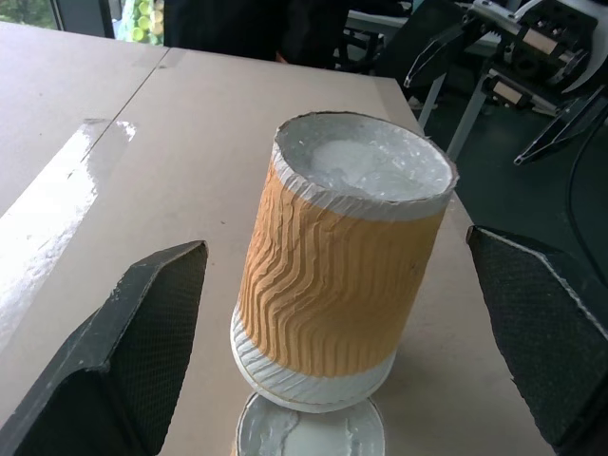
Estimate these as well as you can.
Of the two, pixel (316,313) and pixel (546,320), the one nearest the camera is pixel (546,320).
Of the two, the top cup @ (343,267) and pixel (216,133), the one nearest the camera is the top cup @ (343,267).
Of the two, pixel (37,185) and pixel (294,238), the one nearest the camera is pixel (294,238).
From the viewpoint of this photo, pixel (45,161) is 35.0 cm away.
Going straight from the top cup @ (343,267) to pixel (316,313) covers 2.0 cm.
